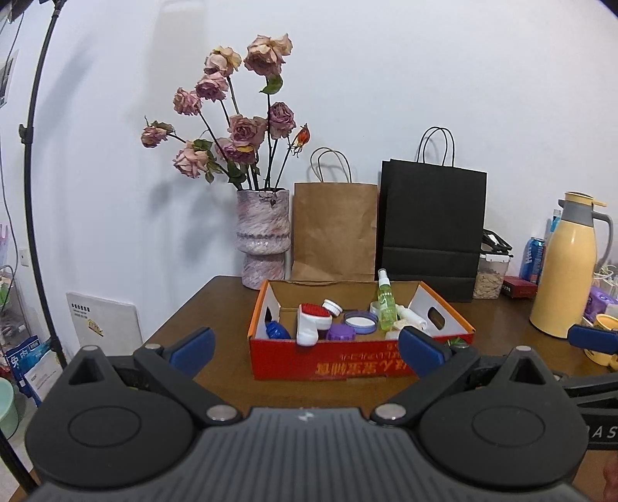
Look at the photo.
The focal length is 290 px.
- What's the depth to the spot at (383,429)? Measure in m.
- 0.053 meters
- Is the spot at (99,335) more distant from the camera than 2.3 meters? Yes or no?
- no
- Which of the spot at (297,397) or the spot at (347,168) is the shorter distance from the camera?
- the spot at (297,397)
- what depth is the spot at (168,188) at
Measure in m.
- 0.765 meters
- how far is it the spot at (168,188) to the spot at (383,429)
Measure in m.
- 0.864 meters
